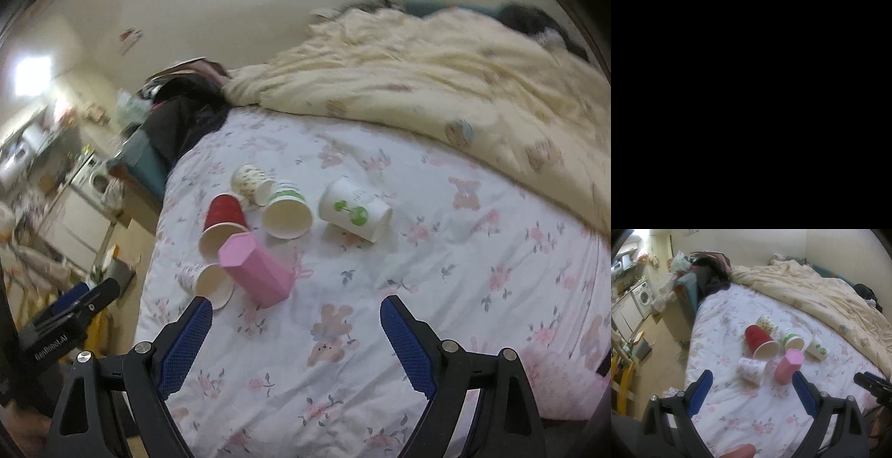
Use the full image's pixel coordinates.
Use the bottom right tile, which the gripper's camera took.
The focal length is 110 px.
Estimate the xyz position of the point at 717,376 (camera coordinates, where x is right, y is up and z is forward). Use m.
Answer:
(-0.103, -0.103, 0.300)

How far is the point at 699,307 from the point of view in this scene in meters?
0.537

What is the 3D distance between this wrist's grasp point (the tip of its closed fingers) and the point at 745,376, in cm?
15.0

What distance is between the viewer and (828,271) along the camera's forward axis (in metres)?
0.897

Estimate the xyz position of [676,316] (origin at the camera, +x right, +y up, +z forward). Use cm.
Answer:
(-58.3, 19.5, 67.0)

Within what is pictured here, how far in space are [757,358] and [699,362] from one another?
0.186 meters

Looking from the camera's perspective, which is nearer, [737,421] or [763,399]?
[737,421]

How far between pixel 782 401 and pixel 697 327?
43.2cm

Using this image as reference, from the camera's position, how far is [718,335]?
413 mm

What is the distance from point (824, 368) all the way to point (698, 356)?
0.439m

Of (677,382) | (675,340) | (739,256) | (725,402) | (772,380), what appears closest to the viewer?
(725,402)

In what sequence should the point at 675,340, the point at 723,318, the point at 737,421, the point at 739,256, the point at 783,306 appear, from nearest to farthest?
the point at 737,421
the point at 723,318
the point at 783,306
the point at 675,340
the point at 739,256

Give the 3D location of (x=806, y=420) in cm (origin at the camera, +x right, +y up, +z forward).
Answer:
(14.2, -20.7, 20.3)

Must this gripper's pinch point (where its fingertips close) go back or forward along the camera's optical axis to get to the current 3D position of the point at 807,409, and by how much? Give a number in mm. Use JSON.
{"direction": "back", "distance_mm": 64}

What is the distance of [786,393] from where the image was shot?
272 millimetres

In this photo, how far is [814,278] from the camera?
783 mm

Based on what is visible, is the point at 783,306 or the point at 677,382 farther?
the point at 677,382

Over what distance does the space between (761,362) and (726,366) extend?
4.75 inches

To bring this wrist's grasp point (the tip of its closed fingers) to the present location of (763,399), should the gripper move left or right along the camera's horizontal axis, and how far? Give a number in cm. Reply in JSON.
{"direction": "right", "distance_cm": 2.9}

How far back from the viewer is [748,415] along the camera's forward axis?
0.743 feet

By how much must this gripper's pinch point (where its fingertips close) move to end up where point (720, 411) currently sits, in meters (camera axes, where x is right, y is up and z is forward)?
(-0.079, -0.141, 0.093)

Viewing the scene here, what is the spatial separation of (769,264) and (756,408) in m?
1.716

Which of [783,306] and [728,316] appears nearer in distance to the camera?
[728,316]

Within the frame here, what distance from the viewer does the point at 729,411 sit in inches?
8.94

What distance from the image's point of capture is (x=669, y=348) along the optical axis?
0.961 metres

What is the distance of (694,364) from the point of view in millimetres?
307

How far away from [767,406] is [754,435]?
0.279ft
